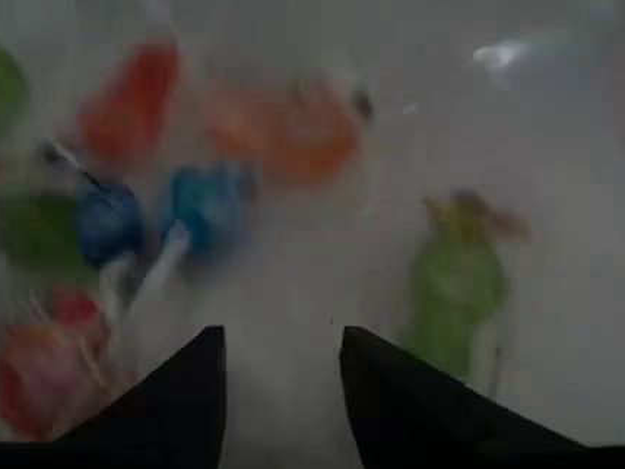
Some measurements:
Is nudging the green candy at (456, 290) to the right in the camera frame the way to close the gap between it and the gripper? no
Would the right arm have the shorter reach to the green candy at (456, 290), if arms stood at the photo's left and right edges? yes
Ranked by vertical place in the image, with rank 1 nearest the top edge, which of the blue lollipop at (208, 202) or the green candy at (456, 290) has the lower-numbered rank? the blue lollipop
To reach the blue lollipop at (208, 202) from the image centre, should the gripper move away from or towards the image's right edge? away from
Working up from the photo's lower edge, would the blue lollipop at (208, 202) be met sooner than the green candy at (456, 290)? no
